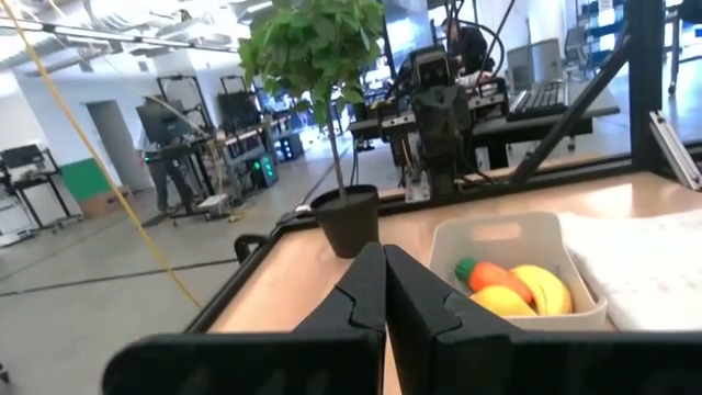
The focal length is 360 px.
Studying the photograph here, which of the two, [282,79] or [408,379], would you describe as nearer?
[408,379]

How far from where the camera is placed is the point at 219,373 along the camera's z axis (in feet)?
0.117

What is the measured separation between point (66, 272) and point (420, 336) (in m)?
4.794

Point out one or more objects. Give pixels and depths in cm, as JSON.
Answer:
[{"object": "yellow fruit", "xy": [499, 298], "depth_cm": 34.3}, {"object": "banana", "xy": [545, 288], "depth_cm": 35.5}]

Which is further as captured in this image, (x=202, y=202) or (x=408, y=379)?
(x=202, y=202)

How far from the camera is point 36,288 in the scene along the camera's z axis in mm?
3484

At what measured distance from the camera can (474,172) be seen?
0.746m

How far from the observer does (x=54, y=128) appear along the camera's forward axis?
5.181m

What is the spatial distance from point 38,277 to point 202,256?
2.137 metres

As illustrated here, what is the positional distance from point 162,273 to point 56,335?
2.572ft

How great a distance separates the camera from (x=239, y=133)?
15.510 feet

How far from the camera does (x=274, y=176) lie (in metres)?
5.005

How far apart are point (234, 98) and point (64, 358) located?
142.62 inches

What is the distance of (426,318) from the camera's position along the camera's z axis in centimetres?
6.5

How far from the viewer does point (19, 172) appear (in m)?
4.955

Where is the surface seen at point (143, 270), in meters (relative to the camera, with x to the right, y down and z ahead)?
(-1.916, 0.631, 3.207)

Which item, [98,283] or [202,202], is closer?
[98,283]

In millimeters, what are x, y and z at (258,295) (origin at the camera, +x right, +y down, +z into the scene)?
(-150, 148, 557)
